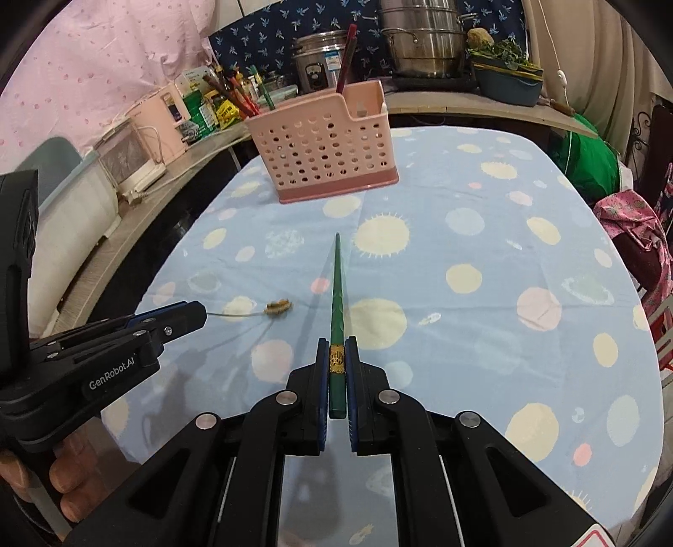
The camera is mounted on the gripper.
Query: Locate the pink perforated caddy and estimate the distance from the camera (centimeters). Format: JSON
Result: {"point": [324, 155], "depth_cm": 32.6}
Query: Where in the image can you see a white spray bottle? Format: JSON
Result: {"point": null}
